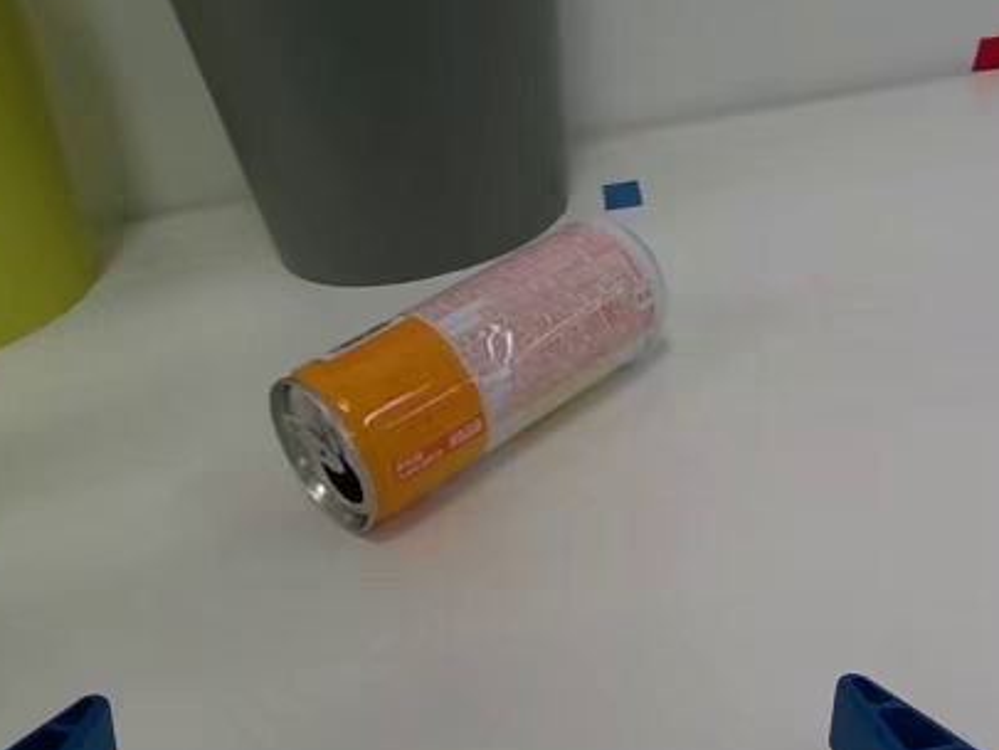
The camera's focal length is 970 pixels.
the can at <381, 423> physical width (mm) ... 49
real length of the can at <381, 423> (mm) ... 138
